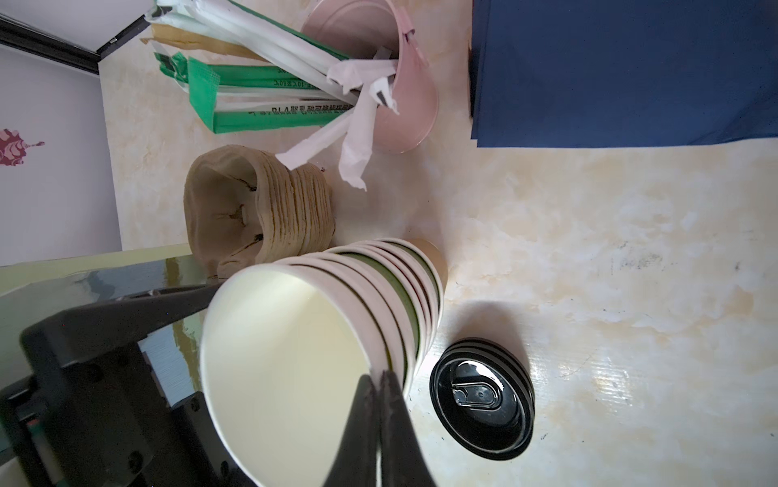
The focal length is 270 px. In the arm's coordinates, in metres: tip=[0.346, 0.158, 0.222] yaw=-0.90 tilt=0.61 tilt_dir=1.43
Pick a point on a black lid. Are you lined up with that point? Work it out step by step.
Black lid: pixel (482, 393)
Going straight down, the gripper lands at: (407, 357)
Error right in the picture: about 0.018 m
Error up in the picture: about -0.096 m
Picture right, in the arm's axes = (cos(yaw), sin(yaw)) = (cos(-0.90), sin(-0.90)) = (0.622, -0.783)
Picture up, in the arm's axes = (-sin(yaw), cos(yaw)) = (0.783, 0.622)
Move = error right * picture right + error up * picture up = 0.018 * (0.622, -0.783) + (-0.096) * (0.783, 0.622) = (-0.064, -0.074) m
New position = tip + move = (0.346, 0.158) + (-0.064, -0.074) = (0.282, 0.084) m
Length of the move = sqrt((-0.064)^2 + (-0.074)^2) = 0.098 m
Lined up (within 0.02 m)? 0.098 >= 0.02, so no
